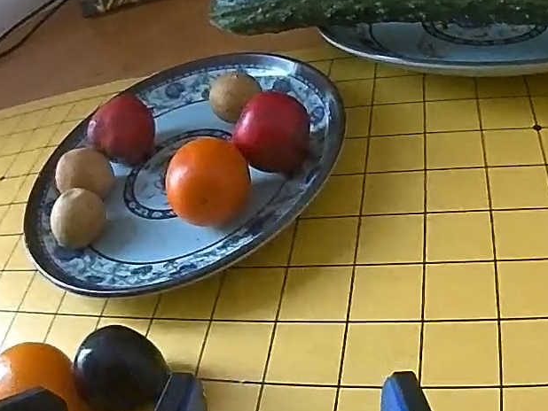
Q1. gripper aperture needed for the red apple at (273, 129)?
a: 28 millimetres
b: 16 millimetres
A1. a

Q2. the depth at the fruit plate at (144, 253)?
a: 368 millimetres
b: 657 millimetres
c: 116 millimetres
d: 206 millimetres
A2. d

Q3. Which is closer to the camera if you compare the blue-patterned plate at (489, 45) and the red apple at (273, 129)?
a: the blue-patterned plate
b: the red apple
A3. b

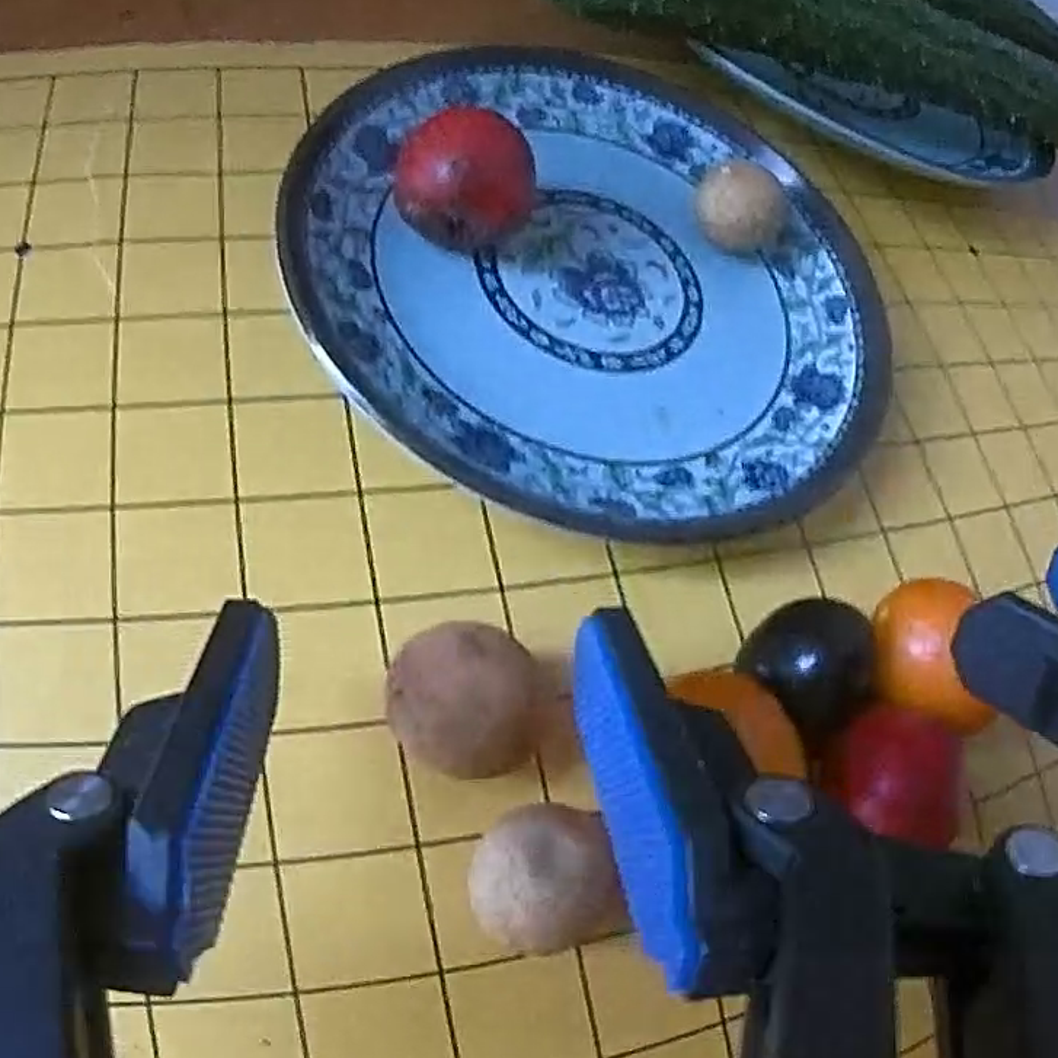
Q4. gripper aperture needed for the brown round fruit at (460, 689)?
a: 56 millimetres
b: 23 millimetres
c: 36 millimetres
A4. b

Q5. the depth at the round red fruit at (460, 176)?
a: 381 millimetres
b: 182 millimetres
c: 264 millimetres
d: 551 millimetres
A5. b

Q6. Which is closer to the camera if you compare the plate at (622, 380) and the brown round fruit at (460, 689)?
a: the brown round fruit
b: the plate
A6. a

